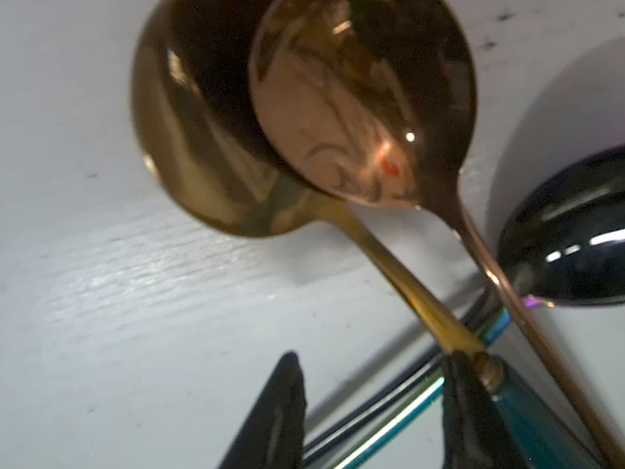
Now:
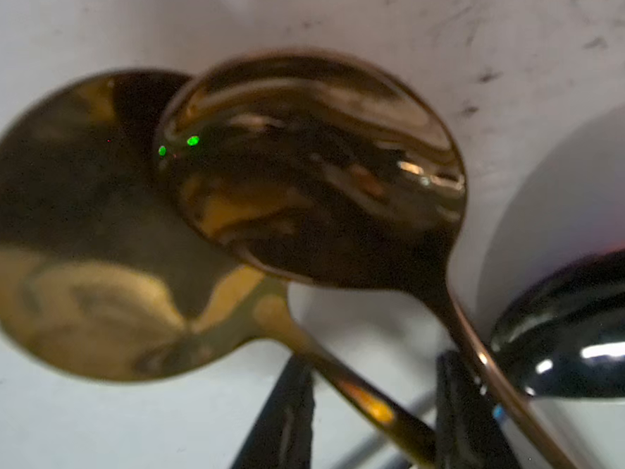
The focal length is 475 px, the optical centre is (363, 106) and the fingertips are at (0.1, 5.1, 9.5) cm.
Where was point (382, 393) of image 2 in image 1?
[416, 278]
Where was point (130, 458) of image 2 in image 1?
[179, 359]
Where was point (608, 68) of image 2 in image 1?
[601, 13]
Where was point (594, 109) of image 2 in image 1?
[589, 47]
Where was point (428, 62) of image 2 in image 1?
[457, 1]
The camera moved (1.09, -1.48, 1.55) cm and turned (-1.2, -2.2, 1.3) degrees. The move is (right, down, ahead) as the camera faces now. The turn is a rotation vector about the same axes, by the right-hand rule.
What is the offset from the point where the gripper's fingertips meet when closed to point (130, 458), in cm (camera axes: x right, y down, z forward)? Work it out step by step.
In image 1: (179, 359)
Lens distortion: small
Corrected for the turn = (179, 359) rotated by (1.2, 2.2, -1.3) degrees = (207, 347)
Parallax in y = 347 − 458 = -111 px
Pixels from centre = 347 − 106 = 241 px
Depth = (focal length × move down − pixels from centre × move ahead) ÷ parallax = (475 × (-1.48) − 241 × 1.55) ÷ (-111) = (-703 − 373.55) ÷ (-111) = -1076.55 ÷ (-111) = 9.7 cm
Right of the camera ≈ -4.8 cm
Down from the camera ≈ 6.7 cm
From the fingertips = (right, down, depth) − fingertips = (-4.8, 6.7, 9.7) − (0.1, 5.1, 9.5) = (-4.9, 1.6, 0.2) cm
Between the fingers? maybe
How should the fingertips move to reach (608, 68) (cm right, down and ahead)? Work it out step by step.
In image 1: (601, 13)
Lens distortion: small
Corrected for the turn = (601, 13) rotated by (1.2, 2.2, -1.3) degrees = (623, -5)
Parallax in y = -5 − 68 = -73 px
Pixels from centre = -5 − 106 = -111 px
Depth = (focal length × move down − pixels from centre × move ahead) ÷ parallax = (475 × (-1.48) − (-111) × 1.55) ÷ (-73) = (-703 − (-172.05)) ÷ (-73) = -530.95 ÷ (-73) = 7.3 cm
Right of the camera = (x − centre x) × depth ÷ focal length = (608 − 363) × 7.3 ÷ 475 = 3.8 cm
Down from the camera = (y − centre y) × depth ÷ focal length = (68 − 106) × 7.3 ÷ 475 = -0.6 cm
From the fingertips = (right, down, depth) − fingertips = (3.8, -0.6, 7.3) − (0.1, 5.1, 9.5) = (3.7, -5.7, -2.2) cm
Between the fingers? no
